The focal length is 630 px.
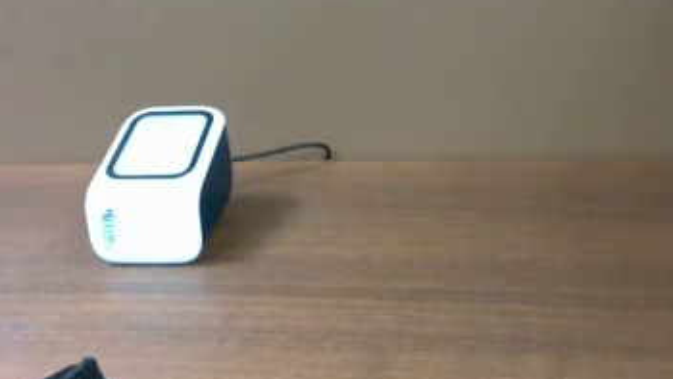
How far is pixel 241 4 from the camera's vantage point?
59.9 centimetres

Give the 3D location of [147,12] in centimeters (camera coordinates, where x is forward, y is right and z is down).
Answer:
(61.8, -18.0, -17.1)

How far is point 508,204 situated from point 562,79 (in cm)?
14.4

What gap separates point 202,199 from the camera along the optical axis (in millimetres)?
491

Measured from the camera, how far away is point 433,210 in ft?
1.771

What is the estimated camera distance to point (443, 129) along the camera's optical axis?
2.052 feet

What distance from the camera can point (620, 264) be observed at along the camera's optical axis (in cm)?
44.2

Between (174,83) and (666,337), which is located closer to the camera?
(666,337)

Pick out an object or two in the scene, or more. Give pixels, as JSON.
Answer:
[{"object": "black cable", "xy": [279, 151]}]

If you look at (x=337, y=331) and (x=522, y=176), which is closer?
(x=337, y=331)

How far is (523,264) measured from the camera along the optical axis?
45.4 cm

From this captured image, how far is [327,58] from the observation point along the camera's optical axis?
61.0cm

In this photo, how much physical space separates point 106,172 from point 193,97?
0.558ft

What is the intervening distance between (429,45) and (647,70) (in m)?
0.210

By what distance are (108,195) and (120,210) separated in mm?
15

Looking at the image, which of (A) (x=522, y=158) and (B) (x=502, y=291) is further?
(A) (x=522, y=158)

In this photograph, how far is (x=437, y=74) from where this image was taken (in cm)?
59.9

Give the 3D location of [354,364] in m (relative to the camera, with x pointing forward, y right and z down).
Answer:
(0.379, 0.012, 0.105)
